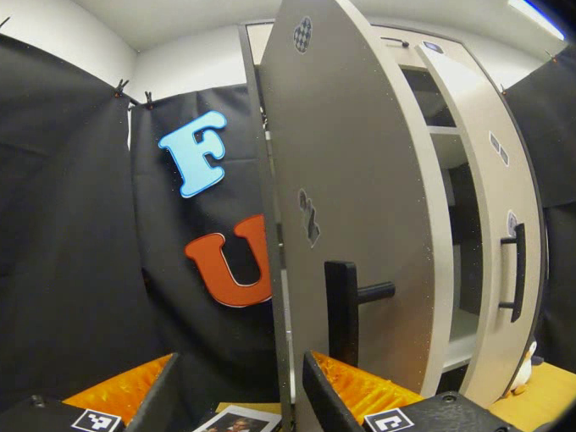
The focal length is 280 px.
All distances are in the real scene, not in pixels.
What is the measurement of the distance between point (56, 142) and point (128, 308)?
61.9 centimetres

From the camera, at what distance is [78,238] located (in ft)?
1.915

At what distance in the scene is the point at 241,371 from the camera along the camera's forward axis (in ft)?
2.834

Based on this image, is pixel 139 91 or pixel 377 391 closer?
pixel 377 391

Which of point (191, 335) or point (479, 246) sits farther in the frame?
point (191, 335)

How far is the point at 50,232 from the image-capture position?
1.613 ft

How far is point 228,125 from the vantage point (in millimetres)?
915

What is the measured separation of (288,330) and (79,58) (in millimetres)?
1555

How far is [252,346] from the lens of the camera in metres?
0.875

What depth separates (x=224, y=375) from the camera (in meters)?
0.855

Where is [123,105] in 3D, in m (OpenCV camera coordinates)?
(-0.589, -0.489, 0.810)

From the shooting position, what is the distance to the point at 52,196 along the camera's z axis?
1.682 ft

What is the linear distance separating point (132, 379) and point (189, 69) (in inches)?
65.64

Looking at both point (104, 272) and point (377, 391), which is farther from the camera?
point (104, 272)

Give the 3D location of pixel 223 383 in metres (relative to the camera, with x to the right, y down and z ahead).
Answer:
(-0.230, 0.730, 0.852)

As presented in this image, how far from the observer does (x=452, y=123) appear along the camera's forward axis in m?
0.564

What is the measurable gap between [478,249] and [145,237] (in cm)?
101.4
